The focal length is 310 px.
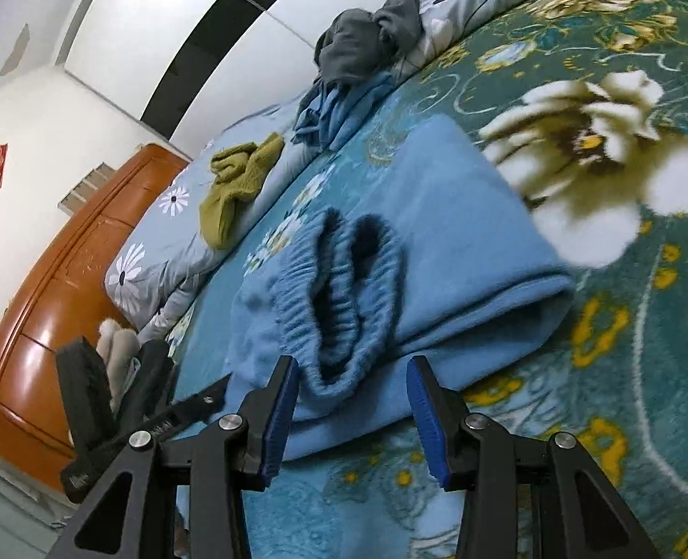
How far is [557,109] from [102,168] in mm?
1934

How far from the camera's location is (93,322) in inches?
31.59

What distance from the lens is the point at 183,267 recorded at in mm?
680

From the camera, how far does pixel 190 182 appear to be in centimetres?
104.2

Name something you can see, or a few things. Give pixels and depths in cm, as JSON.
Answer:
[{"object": "open waistband", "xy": [351, 286], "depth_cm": 14.3}]

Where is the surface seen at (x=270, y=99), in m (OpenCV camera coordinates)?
(-0.439, -1.059, 1.560)

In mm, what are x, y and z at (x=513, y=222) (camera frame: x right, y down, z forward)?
(63, -21, 100)

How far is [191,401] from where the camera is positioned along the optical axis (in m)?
0.182

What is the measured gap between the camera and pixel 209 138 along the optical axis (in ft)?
5.629

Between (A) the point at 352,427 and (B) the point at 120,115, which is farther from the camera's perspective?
(B) the point at 120,115

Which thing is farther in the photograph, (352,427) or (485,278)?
(352,427)

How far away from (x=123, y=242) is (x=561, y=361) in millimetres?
1386

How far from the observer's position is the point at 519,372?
0.327 feet

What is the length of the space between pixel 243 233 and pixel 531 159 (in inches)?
22.15

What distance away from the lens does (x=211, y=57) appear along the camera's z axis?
1333 mm

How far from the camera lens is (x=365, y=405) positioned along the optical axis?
129mm

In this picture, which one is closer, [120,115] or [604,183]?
[604,183]
